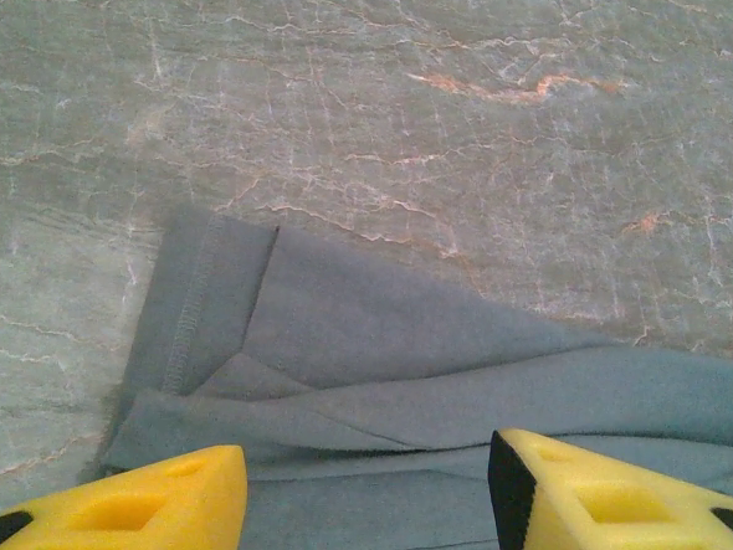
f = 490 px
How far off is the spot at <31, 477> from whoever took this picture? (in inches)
7

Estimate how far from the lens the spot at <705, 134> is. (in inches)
15

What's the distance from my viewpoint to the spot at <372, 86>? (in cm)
26

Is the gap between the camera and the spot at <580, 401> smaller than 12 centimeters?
no

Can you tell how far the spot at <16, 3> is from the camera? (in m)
0.20

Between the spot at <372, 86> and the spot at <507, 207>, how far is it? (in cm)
10

